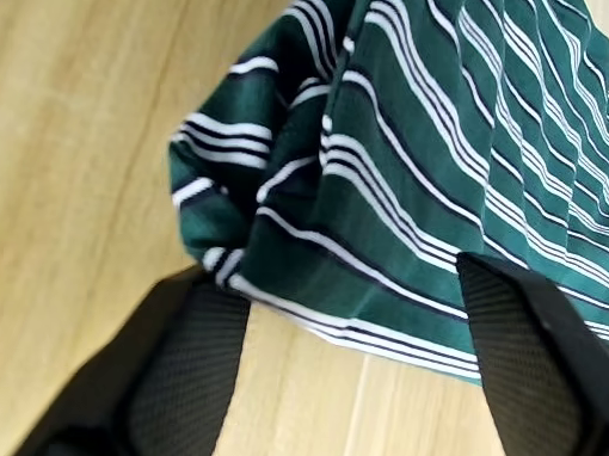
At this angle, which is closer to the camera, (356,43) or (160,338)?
(160,338)

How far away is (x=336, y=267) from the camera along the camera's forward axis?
96 mm

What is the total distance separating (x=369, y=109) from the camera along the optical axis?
0.11 m

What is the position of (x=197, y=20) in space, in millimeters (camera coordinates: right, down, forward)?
(-33, -64, 115)

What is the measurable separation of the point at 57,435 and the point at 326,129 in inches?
3.19

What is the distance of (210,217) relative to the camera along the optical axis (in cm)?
8.2

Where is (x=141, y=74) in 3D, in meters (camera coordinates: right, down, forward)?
(-0.046, -0.044, 0.107)

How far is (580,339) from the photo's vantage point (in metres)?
0.06

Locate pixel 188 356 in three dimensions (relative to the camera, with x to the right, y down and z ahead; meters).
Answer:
(-0.022, 0.024, 0.068)

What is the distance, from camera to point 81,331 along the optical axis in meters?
0.10

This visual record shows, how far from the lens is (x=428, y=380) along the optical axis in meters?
0.19

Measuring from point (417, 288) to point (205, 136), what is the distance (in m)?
0.09

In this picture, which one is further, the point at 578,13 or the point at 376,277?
the point at 578,13

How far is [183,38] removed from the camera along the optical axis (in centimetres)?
11.2

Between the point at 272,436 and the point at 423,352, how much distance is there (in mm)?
67

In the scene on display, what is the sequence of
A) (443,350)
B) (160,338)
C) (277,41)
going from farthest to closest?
(443,350) → (277,41) → (160,338)

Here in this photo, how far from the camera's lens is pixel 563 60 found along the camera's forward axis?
0.23 metres

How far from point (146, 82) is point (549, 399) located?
12.3 cm

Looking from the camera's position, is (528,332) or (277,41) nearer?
(528,332)

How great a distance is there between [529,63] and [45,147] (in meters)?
0.23

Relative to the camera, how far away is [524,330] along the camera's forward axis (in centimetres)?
6.4

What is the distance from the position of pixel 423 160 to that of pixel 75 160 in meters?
0.11

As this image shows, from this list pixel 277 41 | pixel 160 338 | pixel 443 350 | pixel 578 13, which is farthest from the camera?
pixel 578 13
